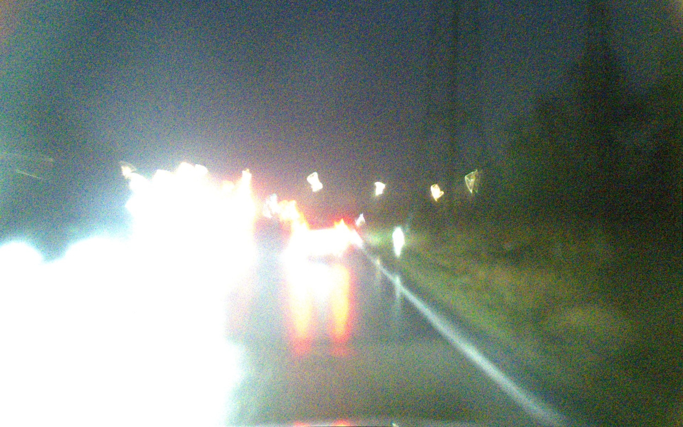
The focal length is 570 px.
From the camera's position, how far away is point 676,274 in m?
11.8

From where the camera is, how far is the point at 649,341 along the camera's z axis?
7.30 m

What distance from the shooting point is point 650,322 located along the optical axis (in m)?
7.91

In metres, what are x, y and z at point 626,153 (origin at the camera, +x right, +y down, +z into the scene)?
(8.36, -1.61, 17.19)

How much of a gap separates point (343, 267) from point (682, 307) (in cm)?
1077

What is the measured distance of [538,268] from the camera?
1445cm

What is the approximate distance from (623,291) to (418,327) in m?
6.39

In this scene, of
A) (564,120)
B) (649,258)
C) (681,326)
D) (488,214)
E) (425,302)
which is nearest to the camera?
(681,326)

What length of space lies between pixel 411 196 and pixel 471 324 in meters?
39.2

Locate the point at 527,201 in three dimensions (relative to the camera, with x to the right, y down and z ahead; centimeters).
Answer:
(697, -31, 2223)

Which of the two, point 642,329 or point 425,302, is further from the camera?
point 425,302

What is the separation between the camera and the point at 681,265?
11727 millimetres

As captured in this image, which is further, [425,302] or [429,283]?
[429,283]

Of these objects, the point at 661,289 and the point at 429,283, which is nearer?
the point at 661,289

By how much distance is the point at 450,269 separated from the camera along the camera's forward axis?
1685cm

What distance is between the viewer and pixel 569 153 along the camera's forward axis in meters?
19.1

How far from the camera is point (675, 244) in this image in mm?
11837

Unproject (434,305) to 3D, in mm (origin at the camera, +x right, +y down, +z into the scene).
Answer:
(1495, 1563, 9858)

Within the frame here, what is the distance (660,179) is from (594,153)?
5.60 metres

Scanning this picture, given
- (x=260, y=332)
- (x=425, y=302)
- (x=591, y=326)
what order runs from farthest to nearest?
(x=425, y=302) > (x=591, y=326) > (x=260, y=332)

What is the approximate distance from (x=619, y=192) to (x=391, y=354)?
12420 mm

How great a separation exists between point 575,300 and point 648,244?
3769 mm

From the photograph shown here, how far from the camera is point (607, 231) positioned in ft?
51.8
